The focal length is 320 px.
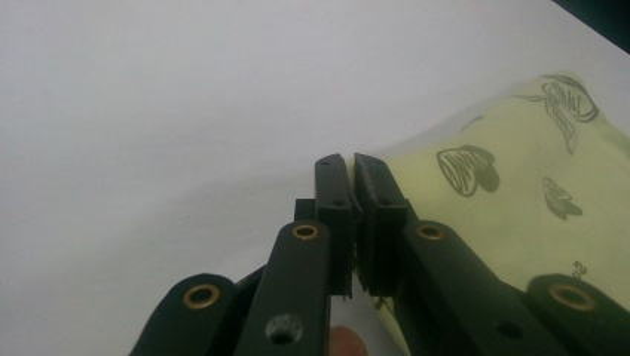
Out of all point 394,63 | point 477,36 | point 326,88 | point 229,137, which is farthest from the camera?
point 477,36

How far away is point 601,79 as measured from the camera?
1.011ft

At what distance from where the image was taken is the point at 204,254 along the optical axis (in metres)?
0.135

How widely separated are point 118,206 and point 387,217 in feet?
0.383

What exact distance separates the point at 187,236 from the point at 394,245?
0.305 feet

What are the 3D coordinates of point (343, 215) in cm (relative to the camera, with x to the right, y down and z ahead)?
(0.7, 1.0, 8.3)

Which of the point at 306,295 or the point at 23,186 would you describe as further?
the point at 23,186

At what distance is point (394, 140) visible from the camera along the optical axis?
0.651 ft

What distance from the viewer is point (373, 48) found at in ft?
0.813

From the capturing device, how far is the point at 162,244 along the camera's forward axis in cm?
13.3

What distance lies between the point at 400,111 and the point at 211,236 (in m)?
0.144

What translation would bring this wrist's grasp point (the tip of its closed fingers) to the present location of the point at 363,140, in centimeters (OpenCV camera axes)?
(1.9, -2.5, 8.1)

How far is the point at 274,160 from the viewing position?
0.169 metres

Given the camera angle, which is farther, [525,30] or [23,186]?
[525,30]

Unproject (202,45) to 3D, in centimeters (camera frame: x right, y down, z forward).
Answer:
(-7.2, -8.5, 20.5)

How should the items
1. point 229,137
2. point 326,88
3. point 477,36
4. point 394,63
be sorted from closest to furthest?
point 229,137
point 326,88
point 394,63
point 477,36

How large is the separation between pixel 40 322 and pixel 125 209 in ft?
0.154

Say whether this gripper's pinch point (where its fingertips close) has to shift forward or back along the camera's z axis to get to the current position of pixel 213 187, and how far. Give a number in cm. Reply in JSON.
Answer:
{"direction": "forward", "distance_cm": 4.1}

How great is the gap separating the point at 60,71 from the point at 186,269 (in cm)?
12.9

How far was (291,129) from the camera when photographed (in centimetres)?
18.3

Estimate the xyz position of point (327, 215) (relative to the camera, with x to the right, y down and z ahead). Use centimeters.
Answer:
(0.3, 1.0, 8.3)

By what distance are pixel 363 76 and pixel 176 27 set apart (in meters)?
0.128

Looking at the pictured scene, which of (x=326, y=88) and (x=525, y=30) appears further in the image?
(x=525, y=30)

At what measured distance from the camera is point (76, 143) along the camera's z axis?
0.149 metres

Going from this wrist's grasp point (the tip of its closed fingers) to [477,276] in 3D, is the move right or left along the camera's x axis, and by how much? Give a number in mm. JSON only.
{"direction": "right", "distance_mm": 21}

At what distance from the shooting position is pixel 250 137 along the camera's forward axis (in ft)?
0.571

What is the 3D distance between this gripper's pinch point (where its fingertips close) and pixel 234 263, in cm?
6.1
